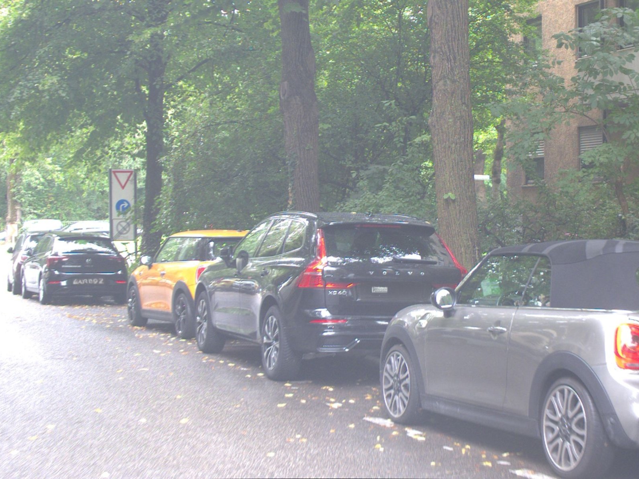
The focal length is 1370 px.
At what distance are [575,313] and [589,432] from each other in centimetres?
81

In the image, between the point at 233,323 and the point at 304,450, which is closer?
the point at 304,450

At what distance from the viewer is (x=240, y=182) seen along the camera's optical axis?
28601 mm

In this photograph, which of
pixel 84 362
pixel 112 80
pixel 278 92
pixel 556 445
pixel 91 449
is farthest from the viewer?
pixel 112 80

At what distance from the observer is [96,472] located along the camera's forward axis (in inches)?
329

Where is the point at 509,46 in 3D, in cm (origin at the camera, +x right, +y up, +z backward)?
(378, 380, -2715)

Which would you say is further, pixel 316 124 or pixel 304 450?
pixel 316 124

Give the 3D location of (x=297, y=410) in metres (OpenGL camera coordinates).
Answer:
(-0.18, -1.38, -11.11)

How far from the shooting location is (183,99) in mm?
32717

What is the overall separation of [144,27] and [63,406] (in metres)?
23.3

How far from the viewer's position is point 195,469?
8.46 metres

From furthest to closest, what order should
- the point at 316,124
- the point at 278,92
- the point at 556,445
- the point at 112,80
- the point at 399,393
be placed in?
1. the point at 112,80
2. the point at 278,92
3. the point at 316,124
4. the point at 399,393
5. the point at 556,445

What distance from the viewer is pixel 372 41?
27737 mm

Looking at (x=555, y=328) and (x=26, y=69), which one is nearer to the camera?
(x=555, y=328)

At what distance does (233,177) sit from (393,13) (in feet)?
15.7

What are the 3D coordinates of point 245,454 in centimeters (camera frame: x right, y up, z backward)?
(-49, -141, -904)

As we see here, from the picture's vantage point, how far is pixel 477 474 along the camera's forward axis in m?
8.44

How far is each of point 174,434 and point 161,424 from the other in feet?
1.67

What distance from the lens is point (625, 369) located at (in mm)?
7850

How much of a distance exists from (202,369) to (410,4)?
53.7ft

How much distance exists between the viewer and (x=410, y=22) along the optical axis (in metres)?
28.7

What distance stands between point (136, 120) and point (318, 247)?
21503mm

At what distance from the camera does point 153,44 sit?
3112cm
